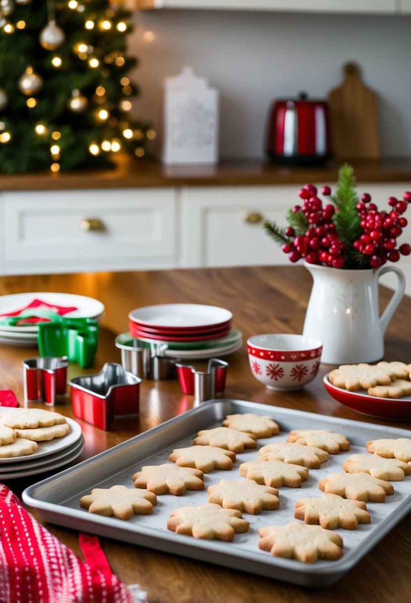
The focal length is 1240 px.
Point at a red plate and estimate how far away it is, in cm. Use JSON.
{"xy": [181, 337], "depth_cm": 197.2}
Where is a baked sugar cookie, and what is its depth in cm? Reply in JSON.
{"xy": [207, 522], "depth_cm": 137.8}
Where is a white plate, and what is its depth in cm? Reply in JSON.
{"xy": [180, 315], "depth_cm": 210.5}
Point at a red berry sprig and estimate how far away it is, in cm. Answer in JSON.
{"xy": [343, 228], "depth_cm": 191.4}
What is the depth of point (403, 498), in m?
1.466
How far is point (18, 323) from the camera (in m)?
2.046
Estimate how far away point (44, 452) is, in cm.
152.0
